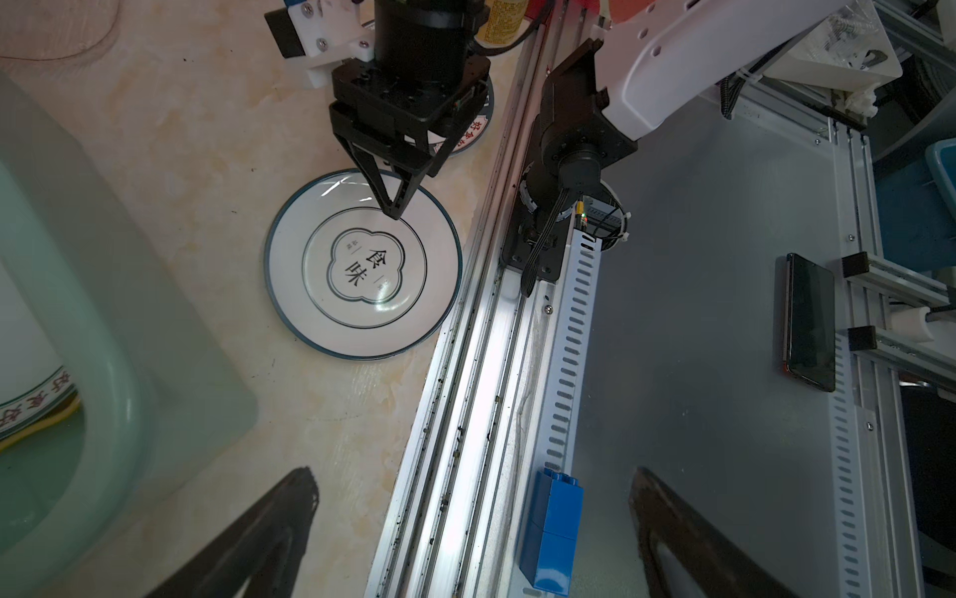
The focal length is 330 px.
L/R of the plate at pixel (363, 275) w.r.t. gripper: Left.
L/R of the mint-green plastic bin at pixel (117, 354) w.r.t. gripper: Left.
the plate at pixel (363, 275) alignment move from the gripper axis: 101 mm to the left and 45 mm down.
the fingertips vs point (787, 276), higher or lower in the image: Lower.
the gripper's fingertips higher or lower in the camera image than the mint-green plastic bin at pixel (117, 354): Lower.
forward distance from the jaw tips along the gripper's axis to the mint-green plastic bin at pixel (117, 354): 35 mm.
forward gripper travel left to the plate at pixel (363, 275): 240 mm.
